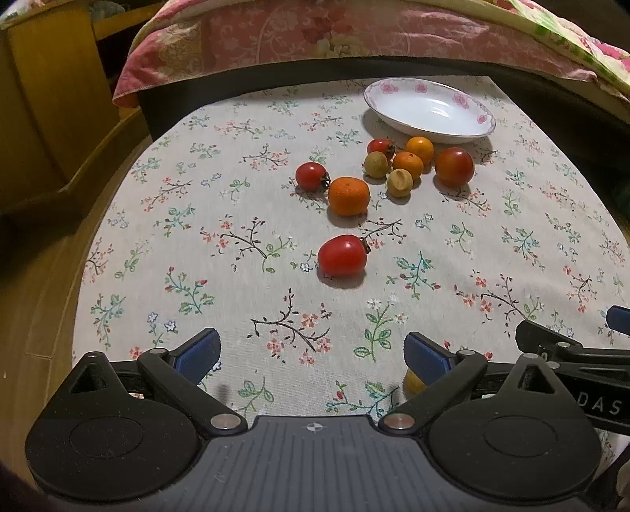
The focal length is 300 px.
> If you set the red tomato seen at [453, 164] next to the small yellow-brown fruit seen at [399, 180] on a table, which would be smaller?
The small yellow-brown fruit.
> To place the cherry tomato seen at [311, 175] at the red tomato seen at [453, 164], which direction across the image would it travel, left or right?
Right.
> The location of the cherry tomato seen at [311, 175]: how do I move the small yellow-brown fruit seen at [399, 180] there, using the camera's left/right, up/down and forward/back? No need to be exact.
Left 8 centimeters / up 0 centimeters / forward 0 centimeters.
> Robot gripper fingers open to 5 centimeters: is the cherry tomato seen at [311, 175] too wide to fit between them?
No.
